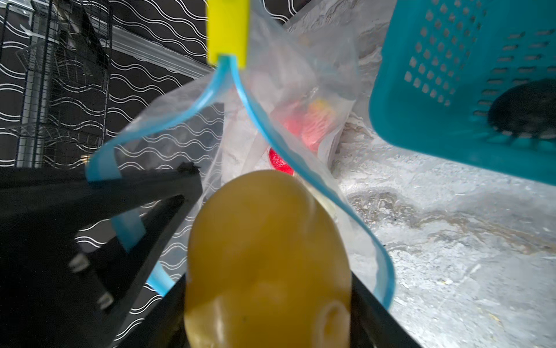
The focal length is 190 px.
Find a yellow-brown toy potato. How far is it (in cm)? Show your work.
Position in the image: (268, 246)
Edge pixels: (188, 259), (347, 259)
Size in the image = 347 - 188 = 159 px
Real size ~ 6.0 cm
Distance = focal length * real size / size in the image = 190 * 6.0 / 159 = 7.2 cm
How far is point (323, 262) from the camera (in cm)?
6.9
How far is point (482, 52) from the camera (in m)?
0.181
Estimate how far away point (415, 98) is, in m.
0.167
